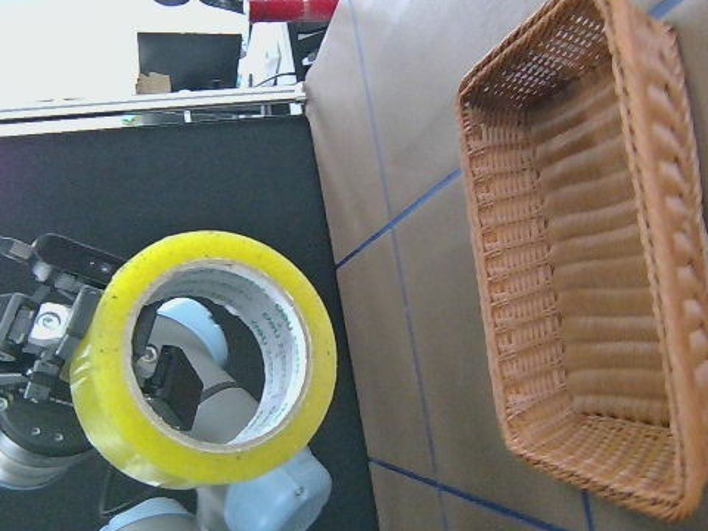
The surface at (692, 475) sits 41 cm from the camera.
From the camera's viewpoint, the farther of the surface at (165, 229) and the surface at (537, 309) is the surface at (165, 229).
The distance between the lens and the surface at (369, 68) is 105 cm.
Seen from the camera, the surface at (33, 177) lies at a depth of 132 cm.
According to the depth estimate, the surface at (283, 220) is 143 cm from the camera.
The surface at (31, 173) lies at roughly 132 cm from the camera.
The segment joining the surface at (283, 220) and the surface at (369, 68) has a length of 46 cm.
